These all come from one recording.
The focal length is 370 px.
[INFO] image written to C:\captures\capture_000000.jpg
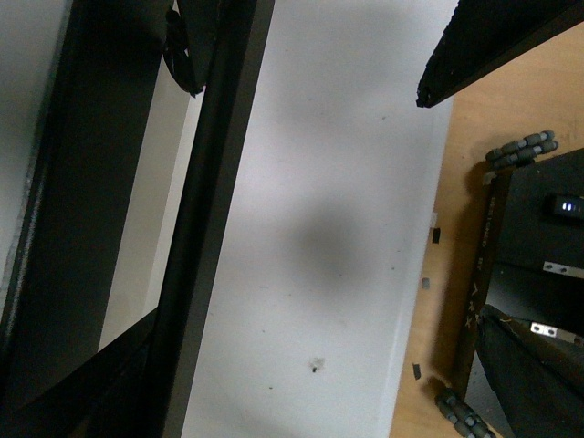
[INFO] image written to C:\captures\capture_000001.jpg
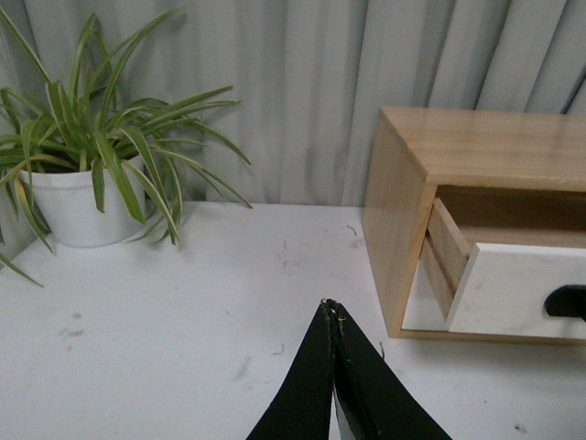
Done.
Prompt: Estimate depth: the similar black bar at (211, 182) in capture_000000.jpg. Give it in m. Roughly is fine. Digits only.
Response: 0.07

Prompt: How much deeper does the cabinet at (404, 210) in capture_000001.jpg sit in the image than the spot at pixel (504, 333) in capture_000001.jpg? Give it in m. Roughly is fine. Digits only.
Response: 0.11

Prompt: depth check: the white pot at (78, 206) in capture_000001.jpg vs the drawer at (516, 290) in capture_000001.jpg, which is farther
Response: white pot

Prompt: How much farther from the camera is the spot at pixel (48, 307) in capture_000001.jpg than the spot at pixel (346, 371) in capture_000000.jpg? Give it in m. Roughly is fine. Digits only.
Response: 0.23

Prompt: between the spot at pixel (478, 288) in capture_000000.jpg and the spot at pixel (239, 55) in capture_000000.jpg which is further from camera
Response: spot at pixel (478, 288) in capture_000000.jpg

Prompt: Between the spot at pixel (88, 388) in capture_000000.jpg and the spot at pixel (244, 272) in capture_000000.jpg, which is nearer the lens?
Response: spot at pixel (88, 388) in capture_000000.jpg

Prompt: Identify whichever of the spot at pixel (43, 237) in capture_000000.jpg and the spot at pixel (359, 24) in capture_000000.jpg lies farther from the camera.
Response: spot at pixel (359, 24) in capture_000000.jpg

